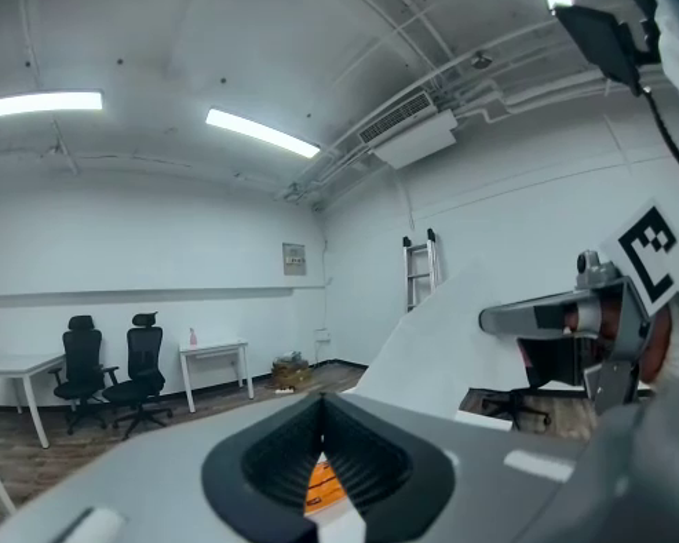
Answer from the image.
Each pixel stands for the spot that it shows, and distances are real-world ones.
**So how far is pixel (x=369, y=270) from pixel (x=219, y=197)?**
7.5 feet

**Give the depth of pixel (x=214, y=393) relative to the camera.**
6.6 feet

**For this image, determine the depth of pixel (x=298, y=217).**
11.0 feet

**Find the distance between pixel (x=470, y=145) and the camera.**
6.5 feet

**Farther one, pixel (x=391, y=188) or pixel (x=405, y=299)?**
pixel (x=391, y=188)

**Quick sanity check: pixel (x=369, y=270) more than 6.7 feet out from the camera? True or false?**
true

